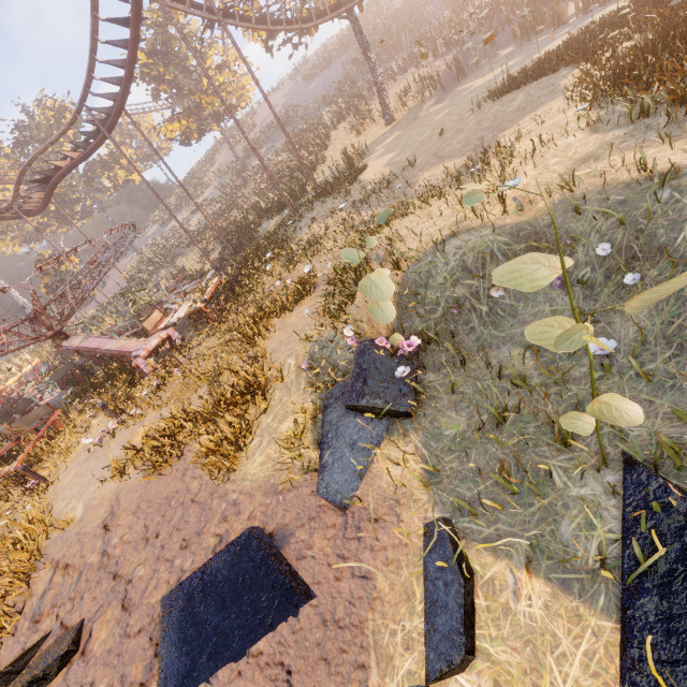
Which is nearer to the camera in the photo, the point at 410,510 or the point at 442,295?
the point at 410,510

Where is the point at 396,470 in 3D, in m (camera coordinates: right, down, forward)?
(0.58, 1.39, 3.75)

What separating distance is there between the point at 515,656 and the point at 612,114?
7.34m

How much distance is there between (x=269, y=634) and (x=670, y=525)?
10.7ft

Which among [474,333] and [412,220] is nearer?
[474,333]

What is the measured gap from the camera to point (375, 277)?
3.73 m

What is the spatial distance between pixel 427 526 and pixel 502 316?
9.57ft

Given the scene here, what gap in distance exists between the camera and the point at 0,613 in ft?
16.9

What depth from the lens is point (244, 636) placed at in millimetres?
3225

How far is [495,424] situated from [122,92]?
70.7 feet

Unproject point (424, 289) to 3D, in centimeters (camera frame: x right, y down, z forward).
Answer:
(123, -82, 520)

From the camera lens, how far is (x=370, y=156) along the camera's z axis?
20016 mm

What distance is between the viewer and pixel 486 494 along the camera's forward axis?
307 cm

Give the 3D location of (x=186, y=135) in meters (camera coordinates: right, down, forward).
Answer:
(-15.61, -20.62, 34.09)

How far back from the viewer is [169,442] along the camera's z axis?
6.36 metres

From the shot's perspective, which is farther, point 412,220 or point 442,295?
point 412,220

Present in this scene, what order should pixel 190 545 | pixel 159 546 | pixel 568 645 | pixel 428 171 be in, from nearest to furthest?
pixel 568 645 < pixel 190 545 < pixel 159 546 < pixel 428 171

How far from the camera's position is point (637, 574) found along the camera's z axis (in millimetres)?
2027

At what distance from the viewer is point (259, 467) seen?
5035 millimetres

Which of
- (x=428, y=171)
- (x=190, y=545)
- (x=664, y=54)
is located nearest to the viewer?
(x=190, y=545)

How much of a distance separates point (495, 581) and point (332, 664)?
1440mm

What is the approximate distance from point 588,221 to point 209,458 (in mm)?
6107

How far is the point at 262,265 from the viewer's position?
42.3 ft
